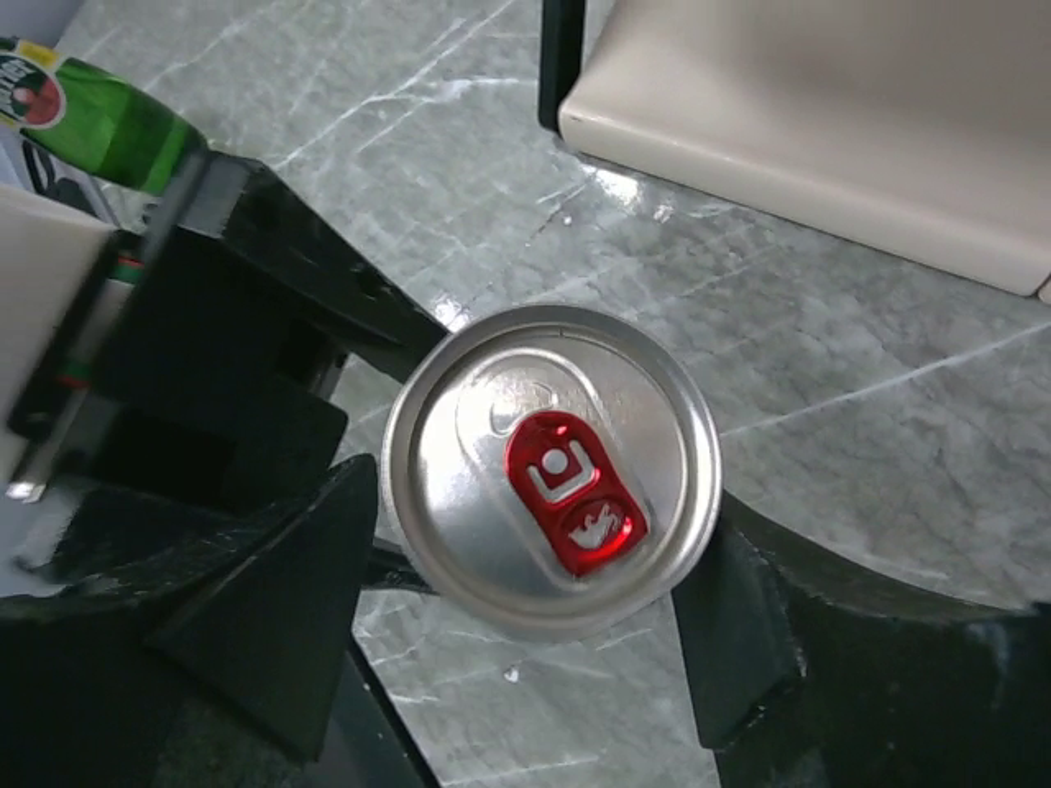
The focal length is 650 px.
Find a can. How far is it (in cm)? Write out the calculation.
Pixel: (552, 467)
Opposite edges: (405, 546), (698, 390)
Size in the image = sqrt((698 - 405)^2 + (546 - 390)^2) = 332 px
True size: about 5.6 cm
Depth = focal length * true size / size in the image = 650 * 5.6 / 332 = 11.0 cm
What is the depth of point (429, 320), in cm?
18.3
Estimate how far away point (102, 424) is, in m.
0.141
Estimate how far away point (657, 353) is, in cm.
11.5
